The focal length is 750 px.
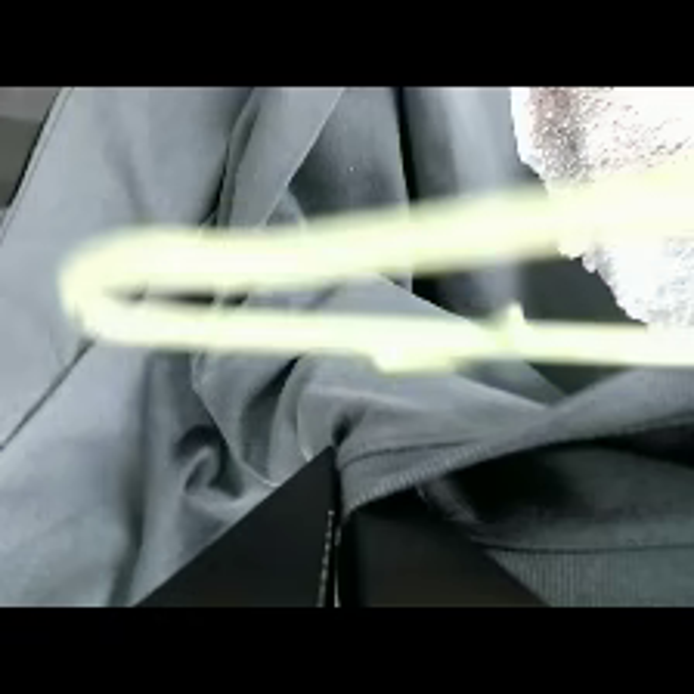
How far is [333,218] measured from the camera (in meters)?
0.307

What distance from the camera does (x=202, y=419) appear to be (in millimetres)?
285

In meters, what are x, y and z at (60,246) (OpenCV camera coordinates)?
(-0.093, -0.040, 0.262)

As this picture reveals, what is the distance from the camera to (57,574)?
27.1cm

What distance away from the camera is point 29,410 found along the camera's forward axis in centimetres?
26.3

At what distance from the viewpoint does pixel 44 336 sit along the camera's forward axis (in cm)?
26.3

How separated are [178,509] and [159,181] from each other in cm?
12.2

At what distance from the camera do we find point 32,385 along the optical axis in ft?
0.860

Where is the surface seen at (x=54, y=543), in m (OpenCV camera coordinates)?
(-0.098, 0.067, 0.270)

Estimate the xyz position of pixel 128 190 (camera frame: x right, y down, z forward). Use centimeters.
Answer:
(-7.1, -6.1, 27.0)

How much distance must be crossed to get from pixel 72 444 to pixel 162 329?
53 millimetres

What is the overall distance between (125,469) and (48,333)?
0.058 meters

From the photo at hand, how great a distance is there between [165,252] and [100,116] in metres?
0.052

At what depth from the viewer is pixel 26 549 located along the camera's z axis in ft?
0.873

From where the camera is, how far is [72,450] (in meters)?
0.269

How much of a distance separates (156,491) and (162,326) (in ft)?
0.203

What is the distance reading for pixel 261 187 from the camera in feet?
0.936

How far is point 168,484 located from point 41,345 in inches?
2.71
